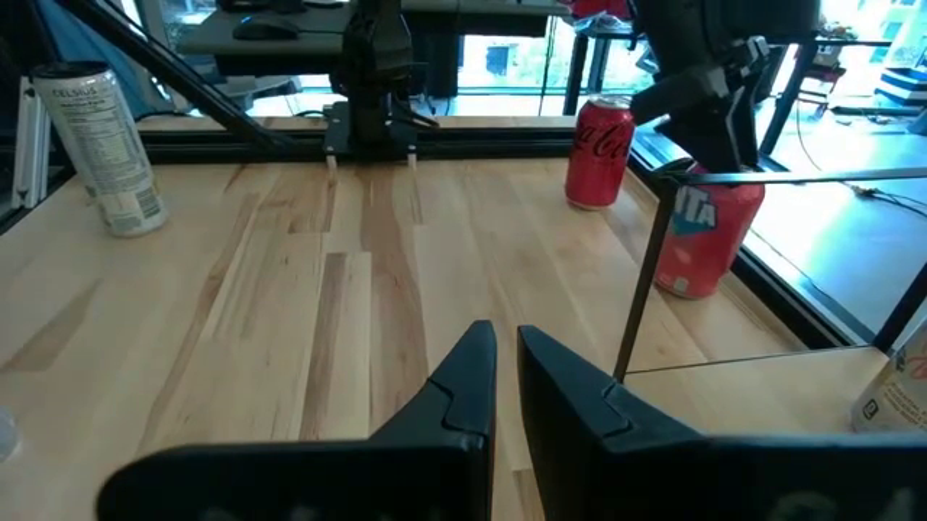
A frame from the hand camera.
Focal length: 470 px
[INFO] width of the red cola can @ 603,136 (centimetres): 6.2
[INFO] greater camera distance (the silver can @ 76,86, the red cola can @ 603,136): red cola can
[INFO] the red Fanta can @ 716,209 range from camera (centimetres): 36.6
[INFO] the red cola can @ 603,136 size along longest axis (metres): 0.130
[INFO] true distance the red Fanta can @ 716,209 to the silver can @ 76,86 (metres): 0.530
